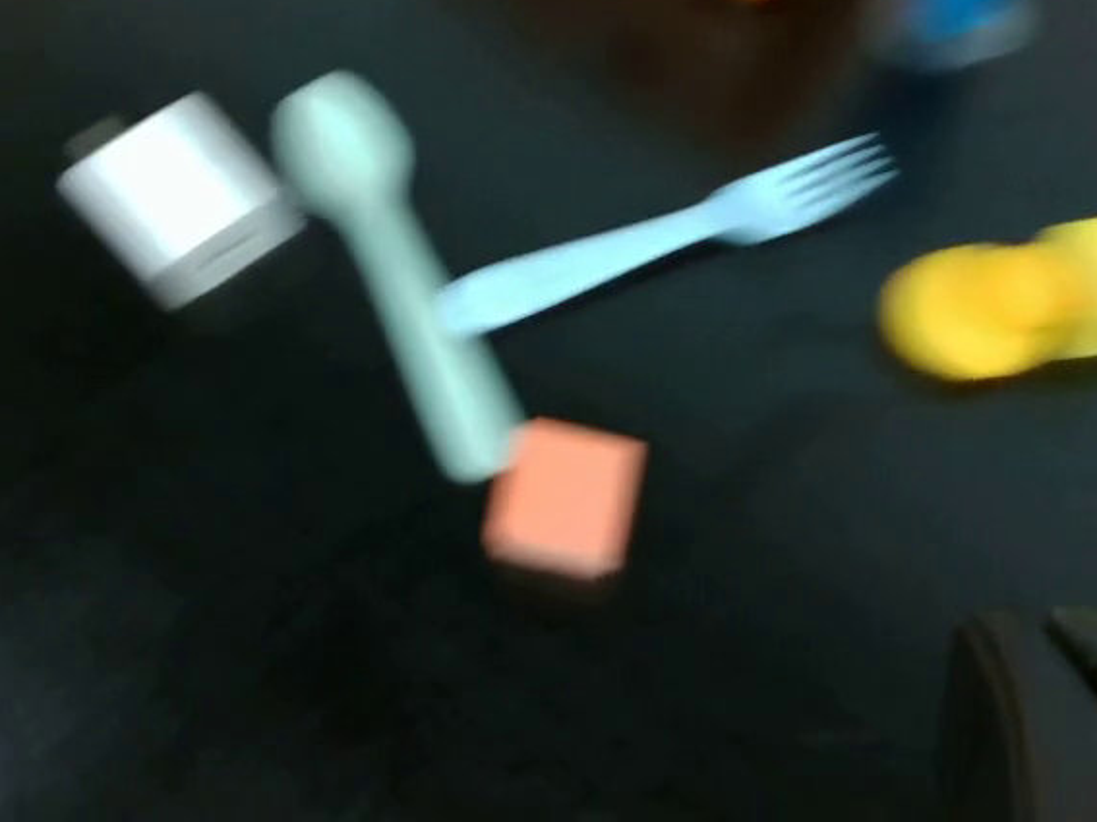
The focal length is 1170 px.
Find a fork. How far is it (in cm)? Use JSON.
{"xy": [668, 240], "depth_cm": 42.7}
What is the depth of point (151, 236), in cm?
40.4
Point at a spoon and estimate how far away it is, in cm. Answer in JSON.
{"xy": [393, 269], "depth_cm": 42.2}
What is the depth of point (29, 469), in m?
0.396
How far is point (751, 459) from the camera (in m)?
0.405
